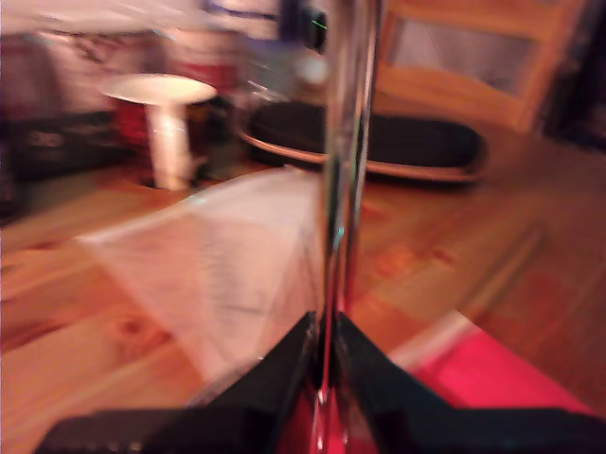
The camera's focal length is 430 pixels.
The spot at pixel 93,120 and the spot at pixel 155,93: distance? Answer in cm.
6.0
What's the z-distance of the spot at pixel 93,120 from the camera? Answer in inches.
15.1
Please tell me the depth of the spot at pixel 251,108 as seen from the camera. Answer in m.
0.482
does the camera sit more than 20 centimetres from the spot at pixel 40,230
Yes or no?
yes
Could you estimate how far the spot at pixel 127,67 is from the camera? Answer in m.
0.384
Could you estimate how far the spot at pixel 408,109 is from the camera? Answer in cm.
67.4
